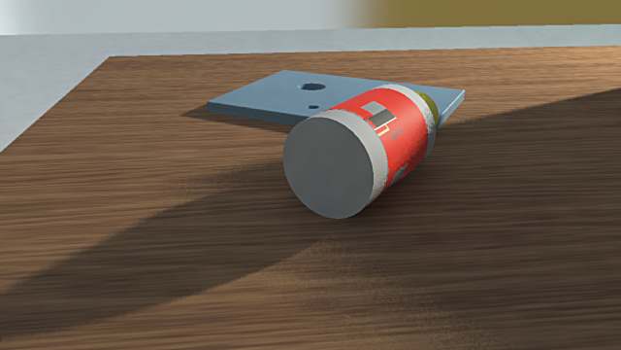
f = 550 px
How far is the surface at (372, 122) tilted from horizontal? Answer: 35 deg
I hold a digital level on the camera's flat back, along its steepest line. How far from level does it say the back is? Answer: 67 deg
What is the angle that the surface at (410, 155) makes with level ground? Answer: 88 deg
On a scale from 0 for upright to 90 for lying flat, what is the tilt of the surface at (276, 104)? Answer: 90 deg
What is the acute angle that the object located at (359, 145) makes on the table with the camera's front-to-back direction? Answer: 34 deg
